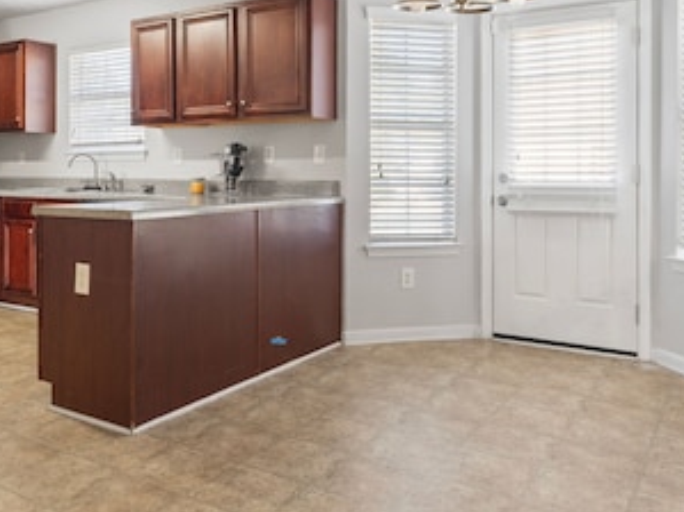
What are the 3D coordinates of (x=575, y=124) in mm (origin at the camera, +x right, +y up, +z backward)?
(1425, 827, -4440)

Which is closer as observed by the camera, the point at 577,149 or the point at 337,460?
the point at 337,460

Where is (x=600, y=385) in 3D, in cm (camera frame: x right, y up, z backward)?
(134, -66, -397)

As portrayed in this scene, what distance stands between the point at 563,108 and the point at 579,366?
1.55 m

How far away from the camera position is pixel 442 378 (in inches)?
157

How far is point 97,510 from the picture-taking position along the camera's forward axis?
251 cm

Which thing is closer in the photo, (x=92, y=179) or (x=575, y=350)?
(x=575, y=350)

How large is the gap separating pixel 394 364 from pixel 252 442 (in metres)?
1.32

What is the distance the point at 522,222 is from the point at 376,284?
1018mm

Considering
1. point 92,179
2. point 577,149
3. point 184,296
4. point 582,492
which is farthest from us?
point 92,179

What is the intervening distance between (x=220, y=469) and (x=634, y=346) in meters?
2.75

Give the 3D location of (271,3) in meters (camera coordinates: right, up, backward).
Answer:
(-0.45, 1.61, -4.31)

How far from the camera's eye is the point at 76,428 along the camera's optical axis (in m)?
3.18

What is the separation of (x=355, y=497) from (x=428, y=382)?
4.29ft

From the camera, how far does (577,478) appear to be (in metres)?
2.90

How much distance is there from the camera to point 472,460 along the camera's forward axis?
3016mm

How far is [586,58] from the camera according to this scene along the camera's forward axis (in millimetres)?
4364

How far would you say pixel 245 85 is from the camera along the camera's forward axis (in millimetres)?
4472

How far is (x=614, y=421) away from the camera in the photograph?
3.47 metres

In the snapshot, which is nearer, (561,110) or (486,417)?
(486,417)

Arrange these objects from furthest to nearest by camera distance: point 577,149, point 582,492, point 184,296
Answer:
point 577,149 → point 184,296 → point 582,492

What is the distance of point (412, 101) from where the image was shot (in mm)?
4617

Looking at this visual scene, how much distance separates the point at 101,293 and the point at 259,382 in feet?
3.58
